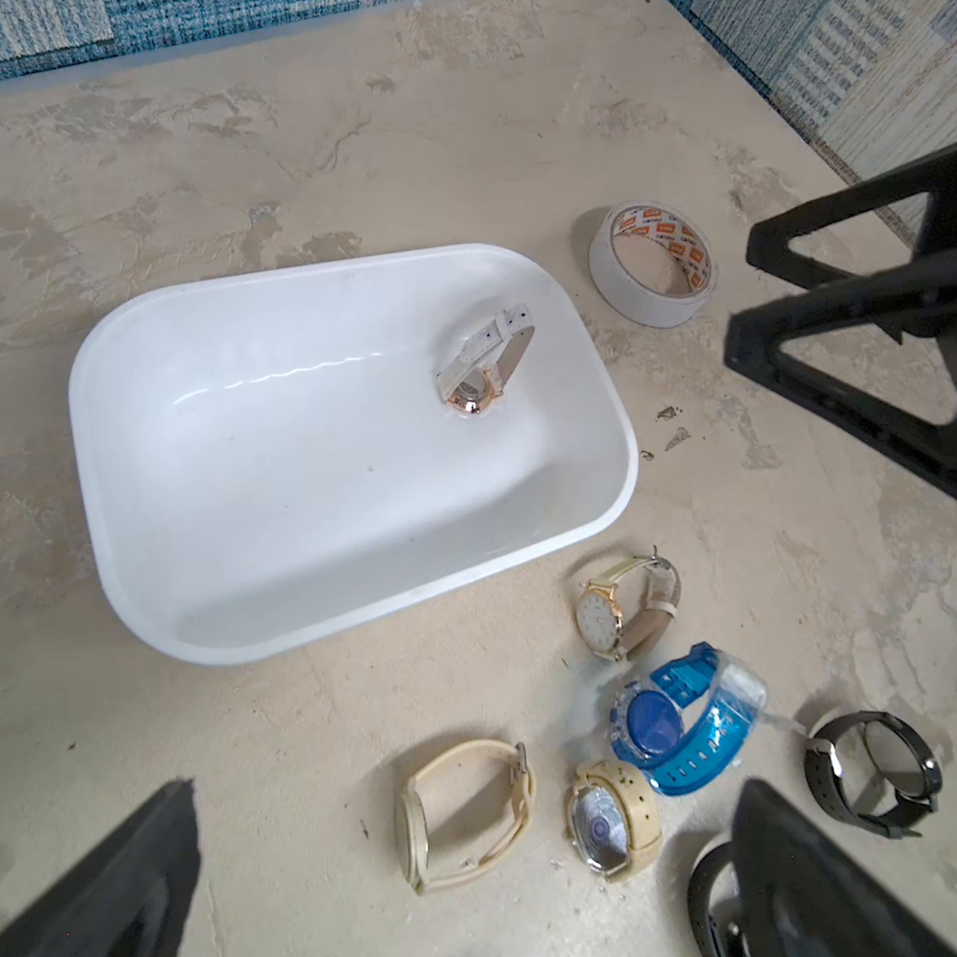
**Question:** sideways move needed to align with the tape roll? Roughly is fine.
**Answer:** Right: 5 in.

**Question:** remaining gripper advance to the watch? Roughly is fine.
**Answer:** 10 in.

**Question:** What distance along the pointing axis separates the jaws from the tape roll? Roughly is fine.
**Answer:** 15 in.

